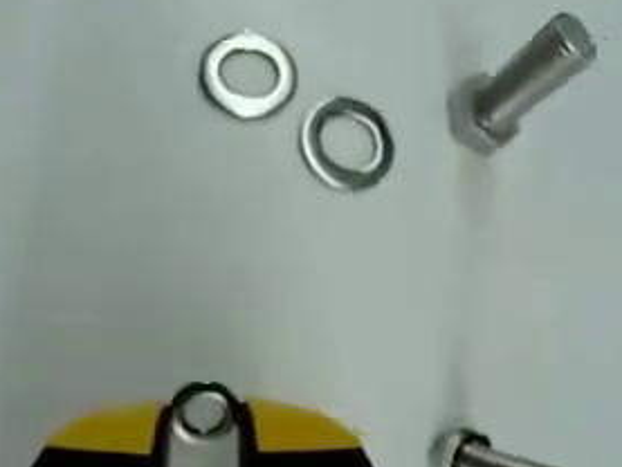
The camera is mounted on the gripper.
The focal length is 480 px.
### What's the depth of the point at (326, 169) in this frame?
Approximately 0.163 metres.

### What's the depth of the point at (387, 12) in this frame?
Approximately 0.186 metres.

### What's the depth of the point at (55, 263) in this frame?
Approximately 0.135 metres.

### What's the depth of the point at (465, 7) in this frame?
Approximately 0.200 metres.

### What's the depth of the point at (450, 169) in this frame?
Approximately 0.177 metres.

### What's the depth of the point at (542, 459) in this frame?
Approximately 0.166 metres.

